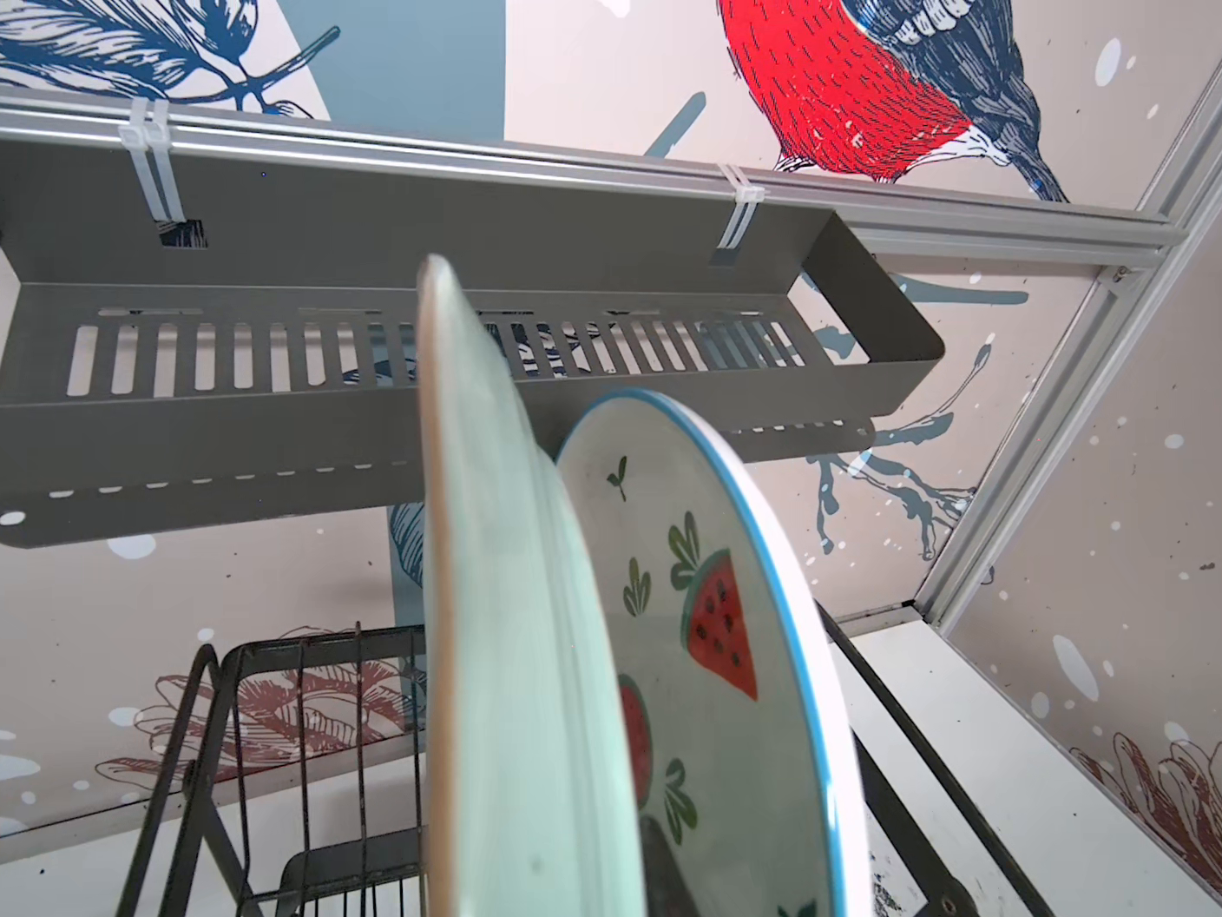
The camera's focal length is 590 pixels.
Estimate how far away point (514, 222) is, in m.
0.289
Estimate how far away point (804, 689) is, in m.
0.098
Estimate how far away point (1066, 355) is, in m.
0.574
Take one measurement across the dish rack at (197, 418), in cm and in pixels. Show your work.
True span ≈ 13.9 cm
Opposite edges: (395, 503), (399, 165)
Span in the image = √((399 − 395)² + (503 − 165)²) = 338 px
